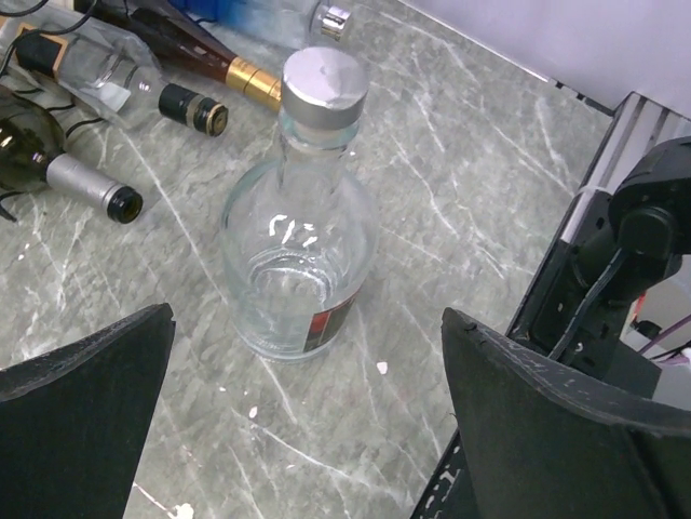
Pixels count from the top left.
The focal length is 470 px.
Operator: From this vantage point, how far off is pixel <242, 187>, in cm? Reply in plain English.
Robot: In camera coordinates, pixel <242, 187> has a depth of 25.5 centimetres.
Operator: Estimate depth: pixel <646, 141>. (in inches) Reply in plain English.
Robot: Along the camera's viewing axis, pixel <646, 141> is 22.0 inches out.
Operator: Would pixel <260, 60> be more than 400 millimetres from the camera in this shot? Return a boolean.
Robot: true
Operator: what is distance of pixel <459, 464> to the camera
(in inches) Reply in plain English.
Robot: The distance from the camera to pixel <459, 464> is 13.8 inches.
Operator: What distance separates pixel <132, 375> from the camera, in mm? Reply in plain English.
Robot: Along the camera's viewing axis, pixel <132, 375> is 116 millimetres out.
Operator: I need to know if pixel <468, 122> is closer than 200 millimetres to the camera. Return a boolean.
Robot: false
